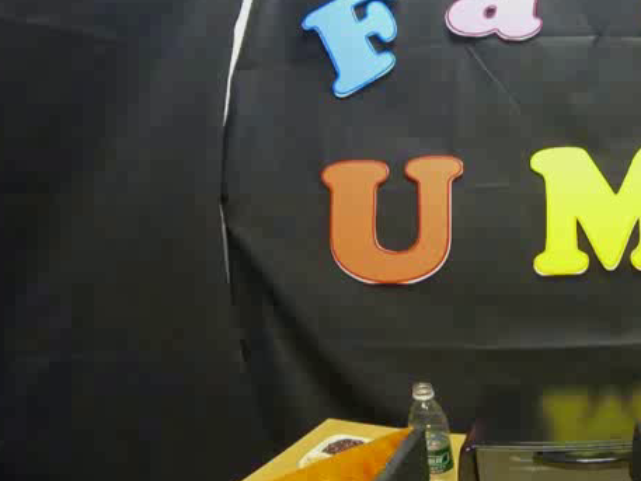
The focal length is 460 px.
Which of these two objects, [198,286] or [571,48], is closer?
[571,48]

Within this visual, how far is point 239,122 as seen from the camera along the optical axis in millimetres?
1130

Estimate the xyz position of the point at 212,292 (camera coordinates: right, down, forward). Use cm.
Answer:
(-27.0, 13.3, 106.1)

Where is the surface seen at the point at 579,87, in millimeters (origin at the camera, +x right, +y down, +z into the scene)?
(527, -388, 794)

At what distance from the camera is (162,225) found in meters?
0.986

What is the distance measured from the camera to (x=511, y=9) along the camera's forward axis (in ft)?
2.894

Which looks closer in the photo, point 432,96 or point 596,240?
point 596,240

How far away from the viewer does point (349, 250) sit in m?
1.016

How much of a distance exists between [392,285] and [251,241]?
1.208ft

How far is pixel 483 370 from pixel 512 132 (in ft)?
1.922

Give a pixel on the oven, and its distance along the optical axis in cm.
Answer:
(578,480), 38.8 cm

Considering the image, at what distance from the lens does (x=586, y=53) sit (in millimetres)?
789

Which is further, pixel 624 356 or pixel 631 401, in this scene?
pixel 624 356

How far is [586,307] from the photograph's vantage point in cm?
76.7

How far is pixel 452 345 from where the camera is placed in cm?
89.6

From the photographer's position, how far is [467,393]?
0.875 meters

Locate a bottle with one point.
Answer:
(431,438)

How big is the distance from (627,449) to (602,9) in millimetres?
1046

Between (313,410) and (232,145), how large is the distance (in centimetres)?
75.5
